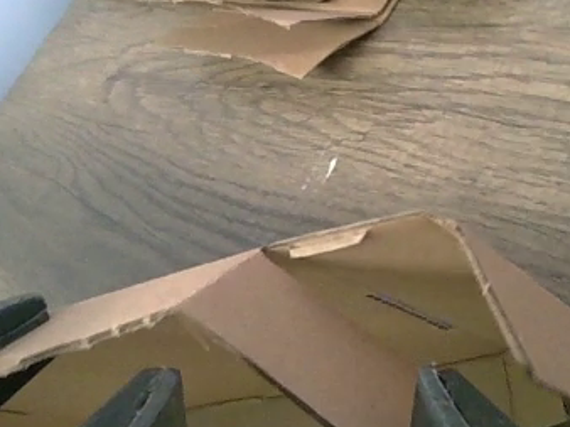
I want to know how far the point at 341,127 is from the camera. Measure in mm. Tell me briefly.

About 340 millimeters from the camera.

Depth reading at the point at 301,230 (mm)? Tell me briefly.

Maybe 322 millimeters.

Which of the point at 564,260 and the point at 454,125 is at the front, depth-wise? Answer in a sentence.

It looks like the point at 564,260 is nearer.

Looking at this photo, what's the depth of the point at 407,64 (mm)? Tell me briefly.

Around 331 millimeters.

Less than 300 millimeters from the camera: is that where the point at 150,122 is? Yes or no?

no

